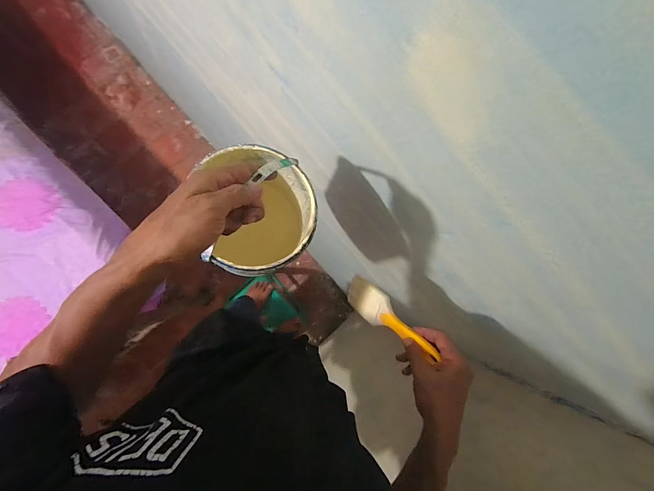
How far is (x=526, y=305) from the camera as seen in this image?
1.449ft

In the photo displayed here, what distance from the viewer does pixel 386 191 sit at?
0.533 m

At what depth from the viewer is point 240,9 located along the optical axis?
48.6cm

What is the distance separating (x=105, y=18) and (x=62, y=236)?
1.470 metres

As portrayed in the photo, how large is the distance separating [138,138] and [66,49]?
2.493ft

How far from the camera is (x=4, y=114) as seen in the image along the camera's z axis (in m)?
1.175

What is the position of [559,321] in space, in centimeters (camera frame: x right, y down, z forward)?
(30.3, 9.9, 40.2)

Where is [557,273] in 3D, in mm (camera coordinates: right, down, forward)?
(251, 30, 336)

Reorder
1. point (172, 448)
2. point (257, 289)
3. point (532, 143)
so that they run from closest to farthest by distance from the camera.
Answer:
1. point (172, 448)
2. point (532, 143)
3. point (257, 289)

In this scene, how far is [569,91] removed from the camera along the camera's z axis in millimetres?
208

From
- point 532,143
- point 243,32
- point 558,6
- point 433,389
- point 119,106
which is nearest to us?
point 558,6

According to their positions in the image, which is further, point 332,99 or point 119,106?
point 119,106

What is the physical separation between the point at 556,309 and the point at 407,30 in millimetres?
367

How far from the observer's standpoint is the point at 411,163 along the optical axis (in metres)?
0.419

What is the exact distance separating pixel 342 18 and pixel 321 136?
26.0 cm

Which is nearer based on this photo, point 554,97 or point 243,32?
point 554,97

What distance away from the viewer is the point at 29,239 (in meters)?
1.053

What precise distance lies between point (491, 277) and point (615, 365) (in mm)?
166

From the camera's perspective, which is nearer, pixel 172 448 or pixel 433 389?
pixel 172 448

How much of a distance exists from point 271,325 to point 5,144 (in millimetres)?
1197

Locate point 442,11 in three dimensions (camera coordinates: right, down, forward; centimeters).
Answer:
(9.0, -18.2, 24.1)

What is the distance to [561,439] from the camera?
1.648ft

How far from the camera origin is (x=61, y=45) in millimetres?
1854
